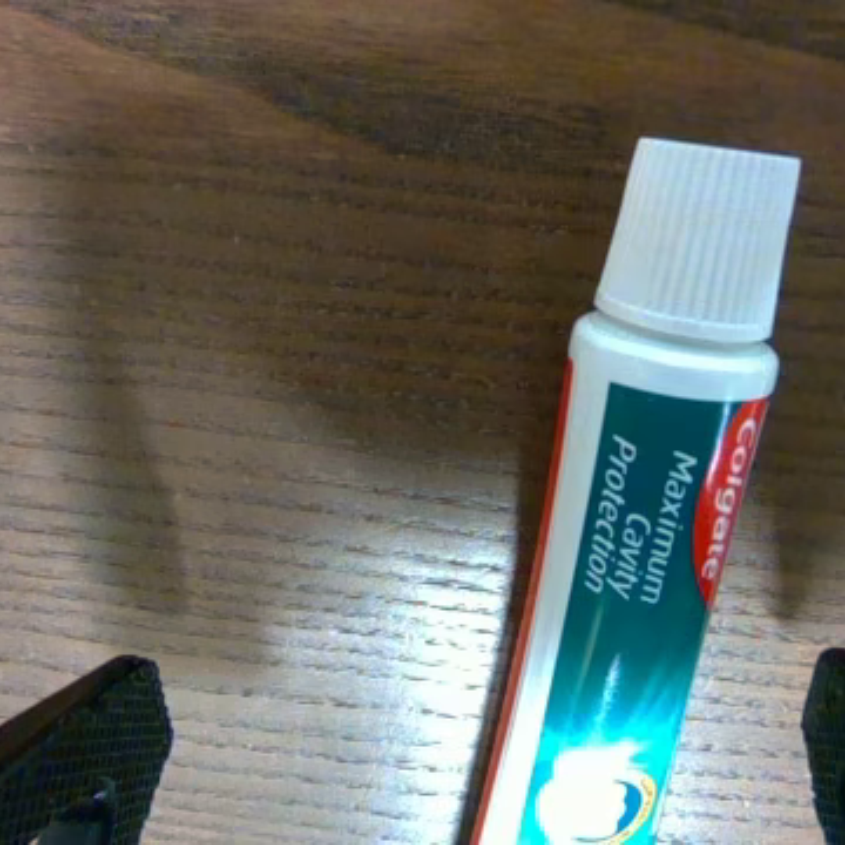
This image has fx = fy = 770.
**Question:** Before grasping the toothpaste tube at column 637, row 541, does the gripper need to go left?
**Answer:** No

